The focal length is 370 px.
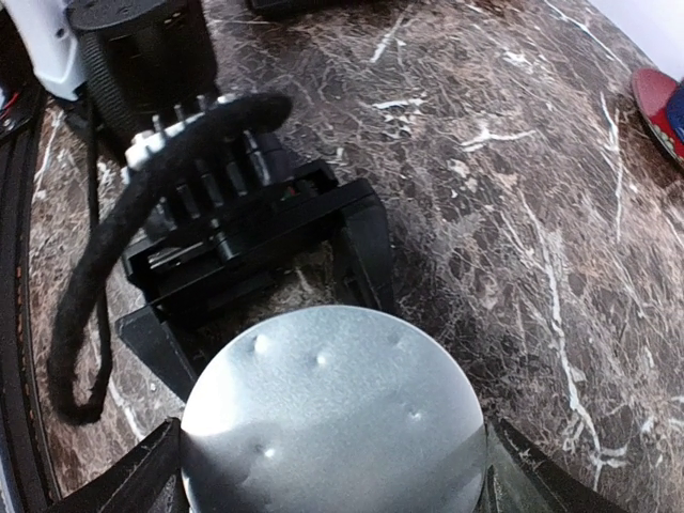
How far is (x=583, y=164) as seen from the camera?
235 mm

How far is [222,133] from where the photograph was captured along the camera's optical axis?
0.200 feet

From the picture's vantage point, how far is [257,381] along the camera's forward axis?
92 millimetres

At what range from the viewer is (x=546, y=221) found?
0.714ft

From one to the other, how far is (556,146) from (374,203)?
0.193 metres

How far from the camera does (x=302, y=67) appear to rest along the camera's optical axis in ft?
0.909

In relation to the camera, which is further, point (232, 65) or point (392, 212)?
point (232, 65)

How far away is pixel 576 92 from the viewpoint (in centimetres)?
26.5

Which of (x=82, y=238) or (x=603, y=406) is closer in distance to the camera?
(x=603, y=406)

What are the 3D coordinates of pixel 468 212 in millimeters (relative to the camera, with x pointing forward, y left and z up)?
(222, -87, 29)

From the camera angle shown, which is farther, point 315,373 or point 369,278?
point 369,278

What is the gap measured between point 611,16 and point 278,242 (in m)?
0.563

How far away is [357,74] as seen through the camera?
0.272 m

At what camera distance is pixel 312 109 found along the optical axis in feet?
0.847

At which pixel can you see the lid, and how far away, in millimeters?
[332, 429], 87 millimeters

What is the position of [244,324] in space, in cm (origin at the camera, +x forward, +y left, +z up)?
(20.1, 5.0, -3.8)

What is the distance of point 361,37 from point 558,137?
191 mm

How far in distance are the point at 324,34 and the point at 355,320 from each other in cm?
29.6
